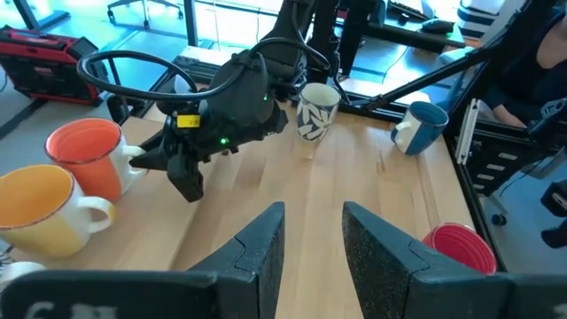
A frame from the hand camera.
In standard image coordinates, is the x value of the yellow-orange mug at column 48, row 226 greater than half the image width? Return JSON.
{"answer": "no"}
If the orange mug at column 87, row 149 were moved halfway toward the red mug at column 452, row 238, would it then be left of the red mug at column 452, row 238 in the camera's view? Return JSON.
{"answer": "yes"}
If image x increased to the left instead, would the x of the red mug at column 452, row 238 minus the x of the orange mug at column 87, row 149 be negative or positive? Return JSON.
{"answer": "negative"}
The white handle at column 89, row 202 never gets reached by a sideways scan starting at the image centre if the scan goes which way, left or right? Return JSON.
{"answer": "right"}
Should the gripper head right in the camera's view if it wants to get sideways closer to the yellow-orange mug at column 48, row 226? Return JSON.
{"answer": "no"}
